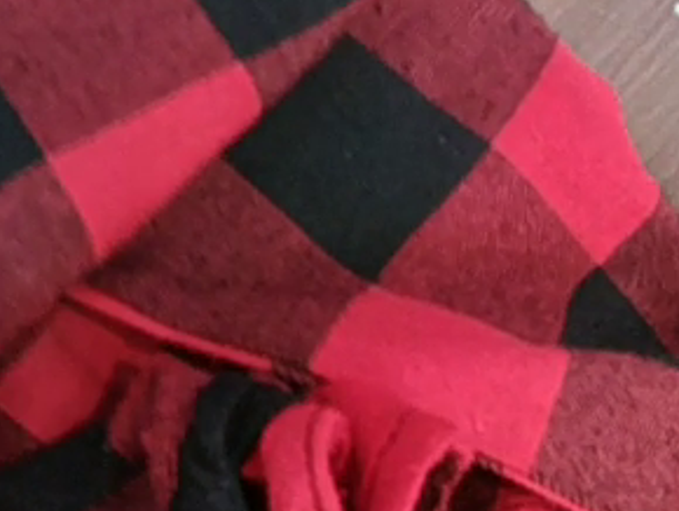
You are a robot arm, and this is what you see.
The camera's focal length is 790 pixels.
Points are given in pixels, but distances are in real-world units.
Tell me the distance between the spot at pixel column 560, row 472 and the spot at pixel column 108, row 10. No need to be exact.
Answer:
11 centimeters
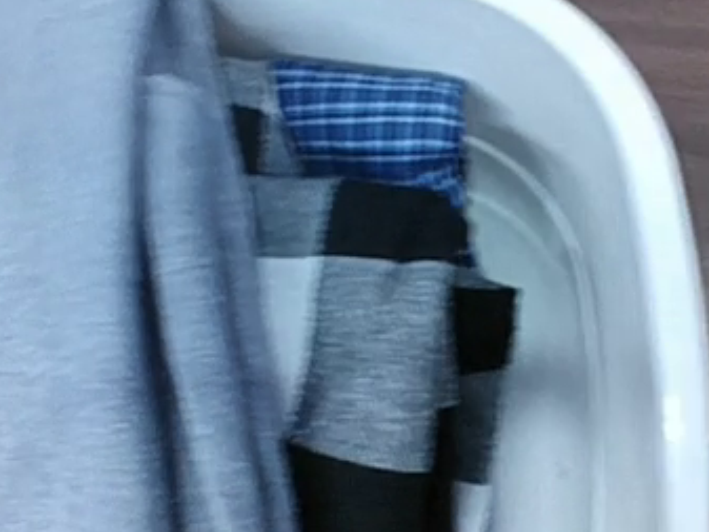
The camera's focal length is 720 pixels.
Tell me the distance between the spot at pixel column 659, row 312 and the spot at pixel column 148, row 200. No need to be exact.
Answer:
9 centimeters
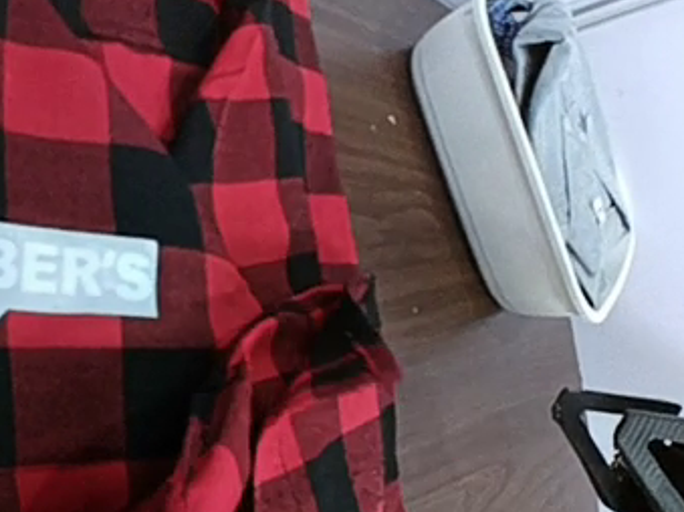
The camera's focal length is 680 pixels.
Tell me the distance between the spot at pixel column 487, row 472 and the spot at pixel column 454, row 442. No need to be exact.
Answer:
5 centimeters
